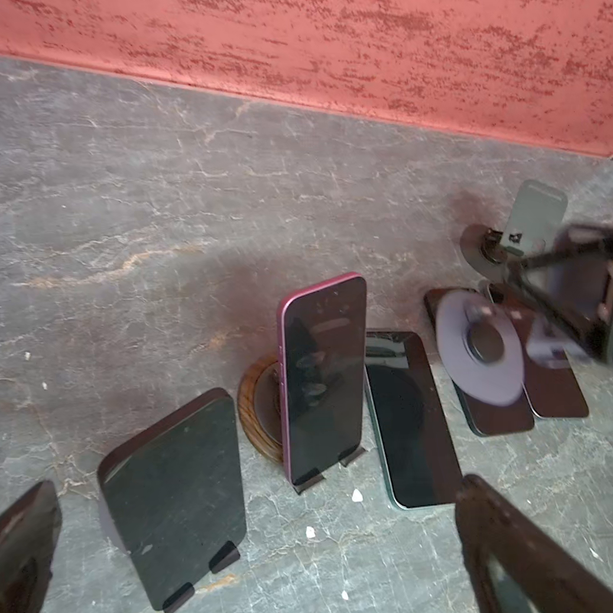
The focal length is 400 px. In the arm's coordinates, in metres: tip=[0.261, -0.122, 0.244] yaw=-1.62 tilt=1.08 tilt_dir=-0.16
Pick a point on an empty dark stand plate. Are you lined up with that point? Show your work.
Empty dark stand plate: at (179, 491)
Where the gripper would land if lowered vertically: (189, 543)
Offset right in the image ≈ -0.010 m
Offset up in the image ≈ 0.020 m
Image right, in the arm's axes = (cos(yaw), sin(yaw)) = (cos(-1.62), sin(-1.62)) = (-0.049, -0.999)
Image up, in the arm's axes = (-sin(yaw), cos(yaw)) = (0.999, -0.049)
Move = offset right * image right + offset up * image up = -0.010 * (-0.049, -0.999) + 0.020 * (0.999, -0.049) = (0.020, 0.009) m
New position = tip + move = (0.261, -0.122) + (0.020, 0.009) = (0.281, -0.113) m
Distance to move = sqrt(0.020^2 + 0.009^2) = 0.022 m
Lined up (within 0.02 m)? 0.022 >= 0.02, so no
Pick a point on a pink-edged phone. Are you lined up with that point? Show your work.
Pink-edged phone: at (324, 374)
Where the gripper would land if lowered vertically: (189, 543)
Offset right in the image ≈ 0.083 m
Offset up in the image ≈ 0.091 m
Image right, in the arm's axes = (cos(yaw), sin(yaw)) = (cos(-1.62), sin(-1.62)) = (-0.049, -0.999)
Image up, in the arm's axes = (-sin(yaw), cos(yaw)) = (0.999, -0.049)
Move = offset right * image right + offset up * image up = 0.083 * (-0.049, -0.999) + 0.091 * (0.999, -0.049) = (0.087, -0.087) m
New position = tip + move = (0.261, -0.122) + (0.087, -0.087) = (0.348, -0.209) m
Distance to move = sqrt(0.087^2 + (-0.087)^2) = 0.123 m
Lined up (within 0.02 m)? 0.123 >= 0.02, so no
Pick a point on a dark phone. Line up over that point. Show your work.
Dark phone: at (410, 417)
Where the gripper would land if lowered vertically: (189, 543)
Offset right in the image ≈ 0.196 m
Offset up in the image ≈ 0.093 m
Image right, in the arm's axes = (cos(yaw), sin(yaw)) = (cos(-1.62), sin(-1.62)) = (-0.049, -0.999)
Image up, in the arm's axes = (-sin(yaw), cos(yaw)) = (0.999, -0.049)
Move = offset right * image right + offset up * image up = 0.196 * (-0.049, -0.999) + 0.093 * (0.999, -0.049) = (0.083, -0.200) m
New position = tip + move = (0.261, -0.122) + (0.083, -0.200) = (0.344, -0.322) m
Distance to move = sqrt(0.083^2 + (-0.200)^2) = 0.217 m
Lined up before the move (within 0.02 m)? 0.217 >= 0.02, so no
